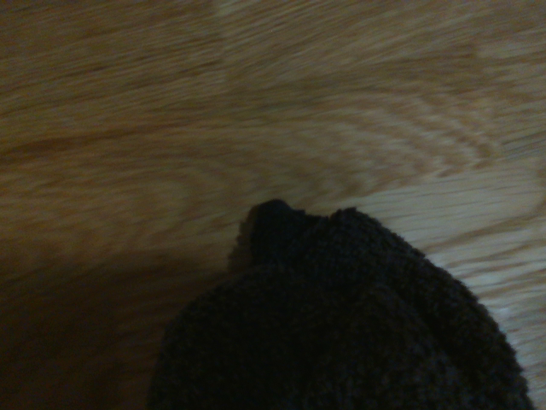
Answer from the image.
camera to the point at column 256, row 23 distance pls
Use inches. Round it.

5 in

What is the distance between the camera and the point at column 225, row 45 (inches)? Round it.

5 in

how far away is the point at column 364, row 50 from the camera in this shot
Use inches. Round it.

5 in

